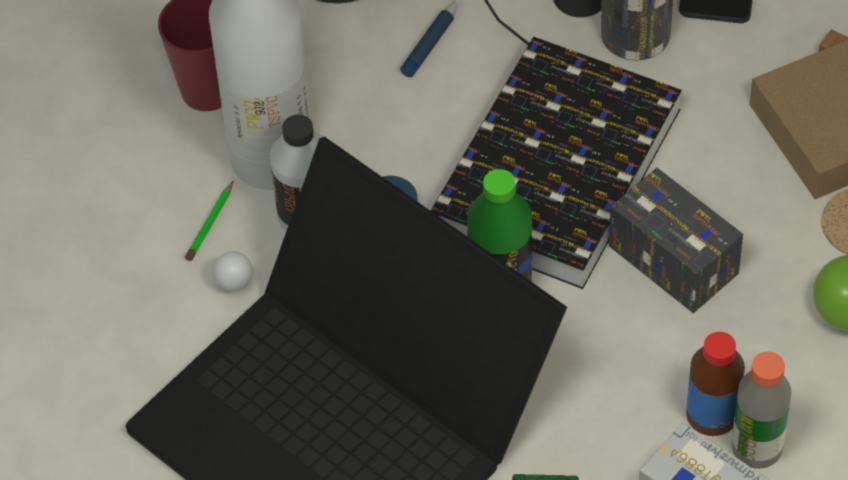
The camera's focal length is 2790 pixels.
- direct distance the bottle located at <762, 412>–the pencil located at <208, 223>: 0.61 m.
- the ball located at <232, 271> depth (from camera): 2.75 m.
- depth of the bottle located at <762, 412>: 2.56 m.
